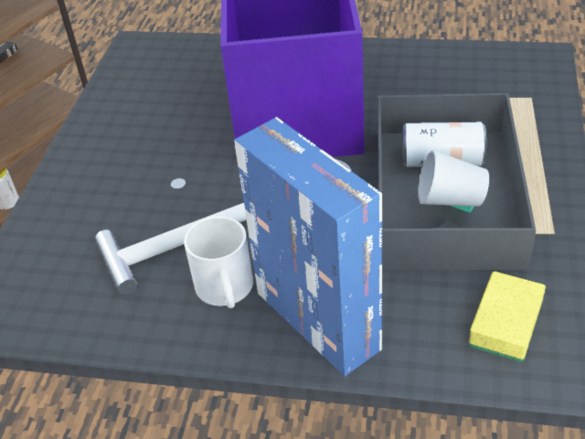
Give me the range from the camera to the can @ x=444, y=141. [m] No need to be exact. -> 1.2 meters.
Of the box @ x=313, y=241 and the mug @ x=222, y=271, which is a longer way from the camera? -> The mug.
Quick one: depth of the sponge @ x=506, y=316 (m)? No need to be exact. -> 1.0 meters.
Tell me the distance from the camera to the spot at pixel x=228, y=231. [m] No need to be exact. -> 1.1 meters.
